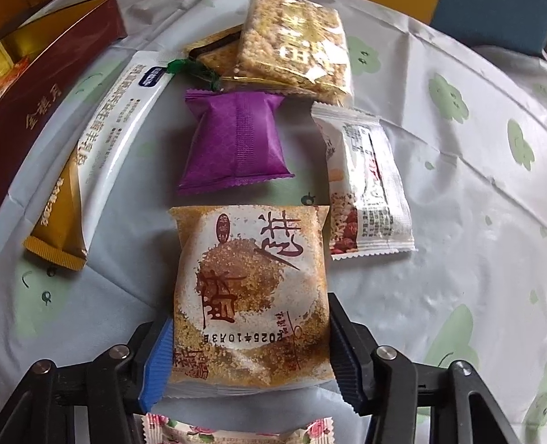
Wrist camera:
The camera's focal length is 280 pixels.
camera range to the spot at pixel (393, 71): 20 centimeters
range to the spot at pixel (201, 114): 14 centimeters
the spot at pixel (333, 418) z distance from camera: 10 centimeters
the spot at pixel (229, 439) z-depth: 8 centimeters
